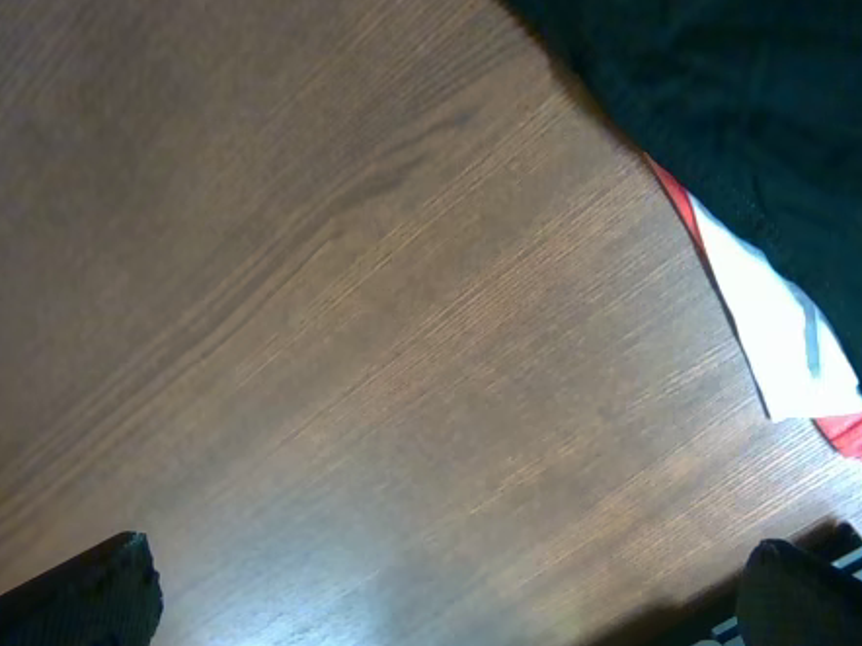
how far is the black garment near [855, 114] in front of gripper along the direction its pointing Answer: Around 235 millimeters to go.
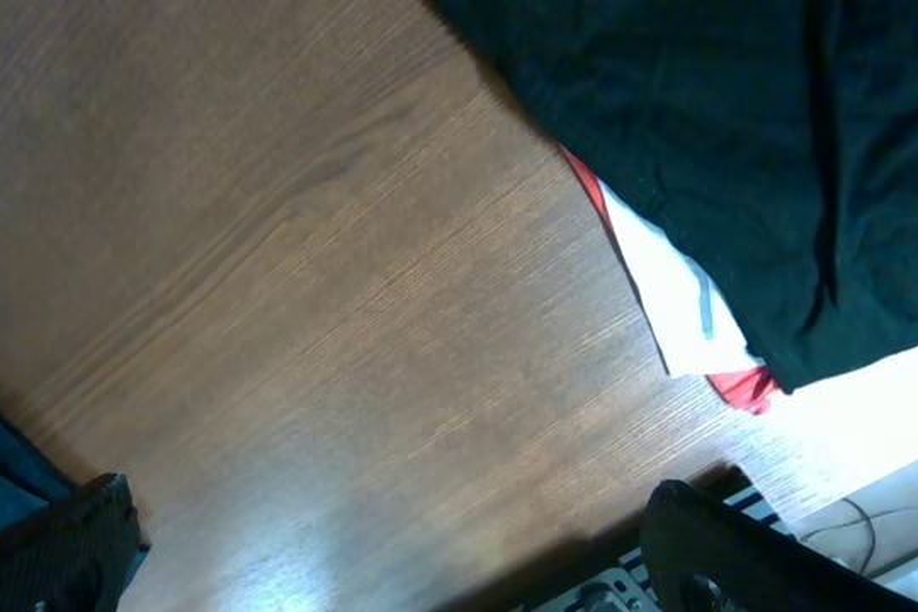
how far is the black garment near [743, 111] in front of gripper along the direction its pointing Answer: Around 235 millimeters to go.
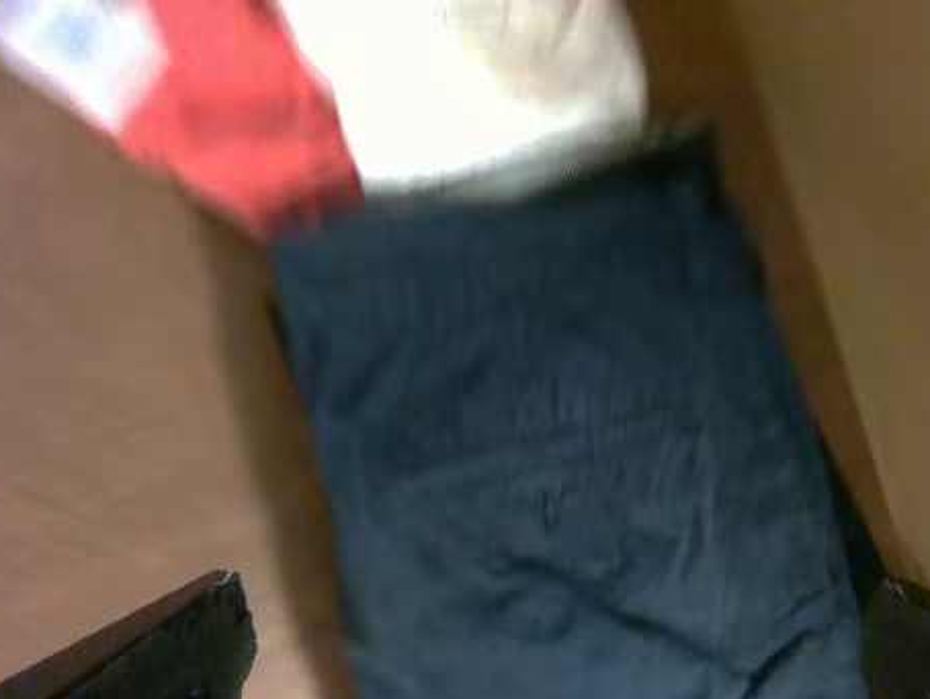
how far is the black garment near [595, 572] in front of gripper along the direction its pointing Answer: Around 150 millimeters to go.
